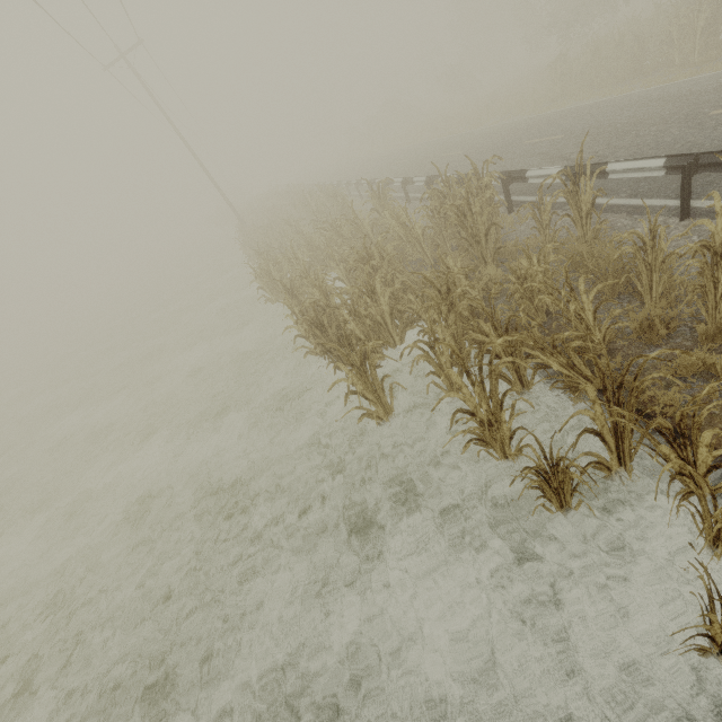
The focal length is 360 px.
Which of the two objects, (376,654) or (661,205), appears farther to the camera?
(661,205)

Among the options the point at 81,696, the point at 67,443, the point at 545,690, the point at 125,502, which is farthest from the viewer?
the point at 67,443

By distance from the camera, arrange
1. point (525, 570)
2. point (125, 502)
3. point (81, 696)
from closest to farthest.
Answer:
point (525, 570), point (81, 696), point (125, 502)

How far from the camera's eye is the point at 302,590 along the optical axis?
177 inches

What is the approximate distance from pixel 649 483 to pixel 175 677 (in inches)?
229

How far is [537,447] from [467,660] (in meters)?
2.40

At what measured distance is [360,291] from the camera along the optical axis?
658cm

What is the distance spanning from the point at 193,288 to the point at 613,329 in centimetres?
2501

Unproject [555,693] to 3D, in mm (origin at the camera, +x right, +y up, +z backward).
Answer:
(1543, -2635, -2863)

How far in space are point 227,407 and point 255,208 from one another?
28528 millimetres

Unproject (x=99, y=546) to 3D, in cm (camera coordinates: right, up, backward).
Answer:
(-513, -364, -709)

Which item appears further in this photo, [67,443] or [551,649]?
[67,443]

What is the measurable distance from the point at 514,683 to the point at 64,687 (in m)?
6.00

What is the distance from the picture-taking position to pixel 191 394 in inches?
425

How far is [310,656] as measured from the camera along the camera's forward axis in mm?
3879

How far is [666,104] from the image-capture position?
9.70 m

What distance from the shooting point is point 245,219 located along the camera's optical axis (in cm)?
2764

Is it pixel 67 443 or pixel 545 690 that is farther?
pixel 67 443

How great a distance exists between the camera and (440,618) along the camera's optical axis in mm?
3600

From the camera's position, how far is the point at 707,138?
7172 mm

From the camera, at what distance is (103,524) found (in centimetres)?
764

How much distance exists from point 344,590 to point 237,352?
889 cm

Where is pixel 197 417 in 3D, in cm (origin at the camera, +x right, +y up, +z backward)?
(-425, -149, -941)
